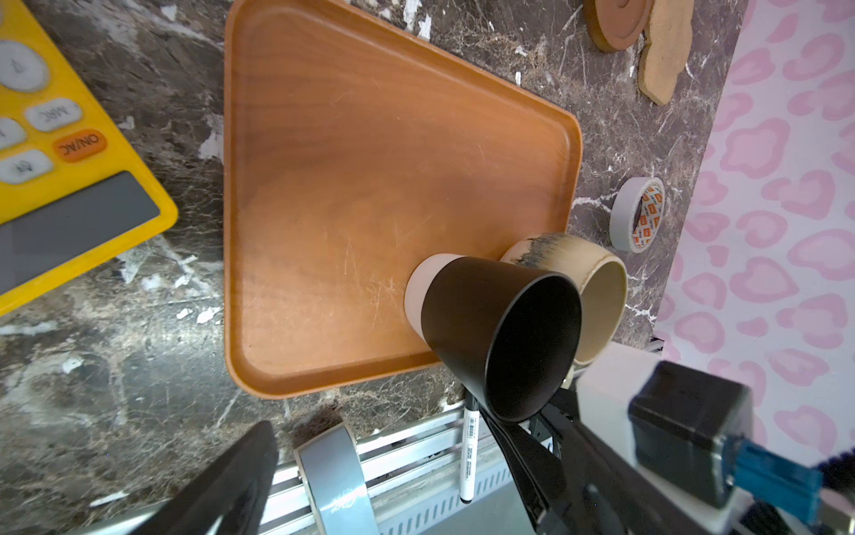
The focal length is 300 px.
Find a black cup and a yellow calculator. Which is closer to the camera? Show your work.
Black cup: at (494, 314), depth ~ 16.5 cm
Yellow calculator: at (84, 201), depth ~ 12.7 cm
Depths: 12.7 < 16.5
Closer: yellow calculator
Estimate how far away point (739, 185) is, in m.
0.528
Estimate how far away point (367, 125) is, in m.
0.196
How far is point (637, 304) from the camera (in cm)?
50.2
